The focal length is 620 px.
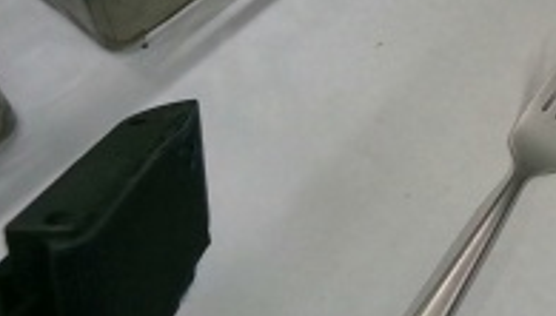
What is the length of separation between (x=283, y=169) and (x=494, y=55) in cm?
10.1

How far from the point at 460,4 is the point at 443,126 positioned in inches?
2.57

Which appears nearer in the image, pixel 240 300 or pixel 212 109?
pixel 240 300

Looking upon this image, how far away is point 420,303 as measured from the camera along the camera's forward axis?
0.654ft

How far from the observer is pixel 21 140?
231mm

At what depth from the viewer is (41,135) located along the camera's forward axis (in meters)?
0.231

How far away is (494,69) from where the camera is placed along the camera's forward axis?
243mm

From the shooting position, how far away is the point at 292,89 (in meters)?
0.240

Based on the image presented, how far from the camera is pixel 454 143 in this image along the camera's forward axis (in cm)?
22.7

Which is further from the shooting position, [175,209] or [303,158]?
[303,158]

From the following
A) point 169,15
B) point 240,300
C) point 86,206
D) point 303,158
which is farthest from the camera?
point 169,15

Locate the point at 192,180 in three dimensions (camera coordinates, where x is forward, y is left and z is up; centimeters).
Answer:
(9.6, 1.2, -0.3)

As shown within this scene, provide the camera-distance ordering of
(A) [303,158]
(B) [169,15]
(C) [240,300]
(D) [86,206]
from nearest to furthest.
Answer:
(D) [86,206], (C) [240,300], (A) [303,158], (B) [169,15]

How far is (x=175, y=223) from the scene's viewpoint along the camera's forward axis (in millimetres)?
91

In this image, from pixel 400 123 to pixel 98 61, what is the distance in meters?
0.117

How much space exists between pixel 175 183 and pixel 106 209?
17mm

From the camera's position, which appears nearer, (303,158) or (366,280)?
(366,280)

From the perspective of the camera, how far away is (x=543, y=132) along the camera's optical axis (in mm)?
227

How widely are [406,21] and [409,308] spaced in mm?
121

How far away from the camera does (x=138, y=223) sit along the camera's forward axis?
8.1cm

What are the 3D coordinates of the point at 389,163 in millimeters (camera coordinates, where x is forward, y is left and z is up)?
(224, -41, -2)

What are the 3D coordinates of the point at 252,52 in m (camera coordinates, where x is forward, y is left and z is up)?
(0.248, 0.010, 0.042)
